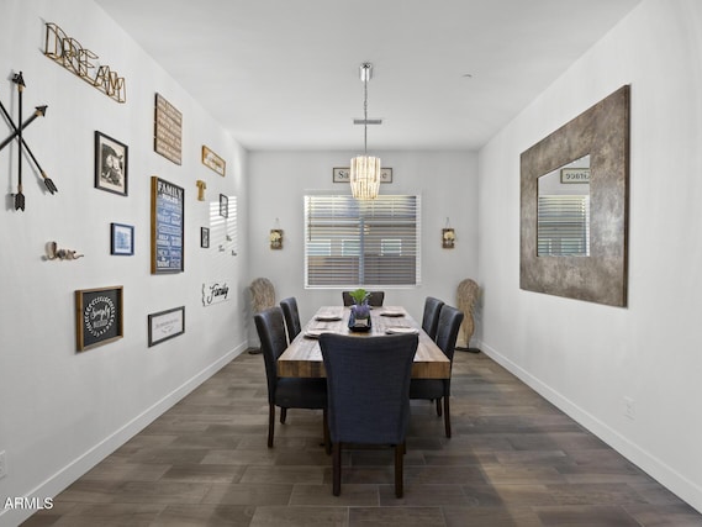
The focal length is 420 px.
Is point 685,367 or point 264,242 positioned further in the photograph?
point 264,242

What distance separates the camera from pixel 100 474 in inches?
98.0

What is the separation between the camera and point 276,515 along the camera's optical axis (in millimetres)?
2081

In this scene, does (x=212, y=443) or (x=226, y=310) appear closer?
(x=212, y=443)

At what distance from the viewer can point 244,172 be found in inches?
232

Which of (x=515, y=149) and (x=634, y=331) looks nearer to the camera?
(x=634, y=331)

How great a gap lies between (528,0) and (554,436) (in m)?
2.91

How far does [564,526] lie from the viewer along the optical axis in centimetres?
196

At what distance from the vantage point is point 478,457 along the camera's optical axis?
8.69 ft

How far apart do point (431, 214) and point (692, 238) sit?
13.1 ft

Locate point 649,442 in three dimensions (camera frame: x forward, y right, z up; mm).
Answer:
(2452, 1791, -1072)

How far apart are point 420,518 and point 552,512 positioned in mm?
678

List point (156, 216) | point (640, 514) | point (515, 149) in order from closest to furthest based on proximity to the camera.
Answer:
1. point (640, 514)
2. point (156, 216)
3. point (515, 149)

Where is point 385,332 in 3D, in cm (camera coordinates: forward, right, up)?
(292, 25, -49)

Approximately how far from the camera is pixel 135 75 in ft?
10.2

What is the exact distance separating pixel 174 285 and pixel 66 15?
2.06 meters

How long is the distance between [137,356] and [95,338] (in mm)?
532

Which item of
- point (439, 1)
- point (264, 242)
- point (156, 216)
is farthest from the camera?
point (264, 242)

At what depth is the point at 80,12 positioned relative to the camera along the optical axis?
2.48 meters

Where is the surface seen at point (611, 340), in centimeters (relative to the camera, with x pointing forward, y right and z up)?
(285, 181, -53)

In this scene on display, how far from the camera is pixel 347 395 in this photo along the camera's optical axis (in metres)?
2.13

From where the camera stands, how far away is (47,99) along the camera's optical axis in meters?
2.23

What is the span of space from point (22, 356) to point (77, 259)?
23.8 inches
